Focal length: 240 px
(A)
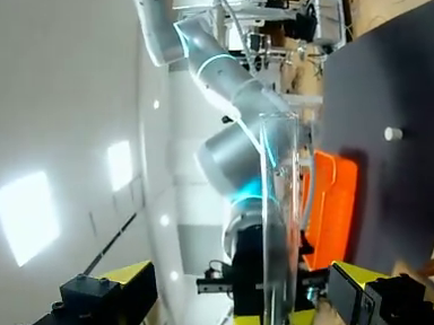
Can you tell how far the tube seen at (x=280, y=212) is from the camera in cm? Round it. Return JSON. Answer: {"value_cm": 11}
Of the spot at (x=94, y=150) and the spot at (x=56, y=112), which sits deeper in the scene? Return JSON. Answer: {"value": "spot at (x=94, y=150)"}
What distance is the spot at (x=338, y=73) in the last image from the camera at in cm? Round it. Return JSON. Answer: {"value_cm": 56}
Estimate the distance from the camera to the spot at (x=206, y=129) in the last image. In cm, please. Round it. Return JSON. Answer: {"value_cm": 533}
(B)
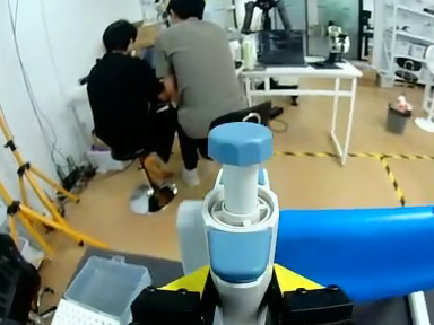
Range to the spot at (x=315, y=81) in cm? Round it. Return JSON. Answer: {"value_cm": 328}
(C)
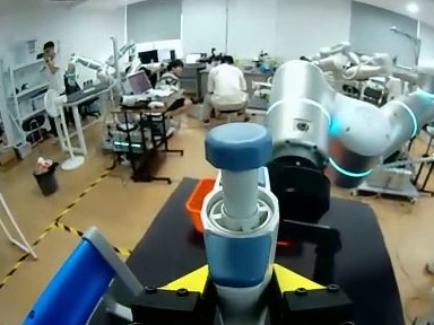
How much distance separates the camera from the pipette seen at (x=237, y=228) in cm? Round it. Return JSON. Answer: {"value_cm": 8}
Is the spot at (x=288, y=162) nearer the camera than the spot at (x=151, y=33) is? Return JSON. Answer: {"value": true}
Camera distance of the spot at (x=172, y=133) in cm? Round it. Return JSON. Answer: {"value_cm": 328}
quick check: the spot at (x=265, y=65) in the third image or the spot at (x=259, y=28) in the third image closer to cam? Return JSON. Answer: {"value": "spot at (x=265, y=65) in the third image"}
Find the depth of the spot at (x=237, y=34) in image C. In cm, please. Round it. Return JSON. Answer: {"value_cm": 463}
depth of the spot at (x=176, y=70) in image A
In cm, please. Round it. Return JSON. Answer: {"value_cm": 518}
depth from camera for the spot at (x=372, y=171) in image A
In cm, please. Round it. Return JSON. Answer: {"value_cm": 41}
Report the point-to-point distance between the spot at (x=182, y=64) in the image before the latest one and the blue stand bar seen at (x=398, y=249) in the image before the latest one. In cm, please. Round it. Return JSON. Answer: {"value_cm": 114}
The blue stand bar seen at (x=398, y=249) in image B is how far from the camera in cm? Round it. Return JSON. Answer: {"value_cm": 10}
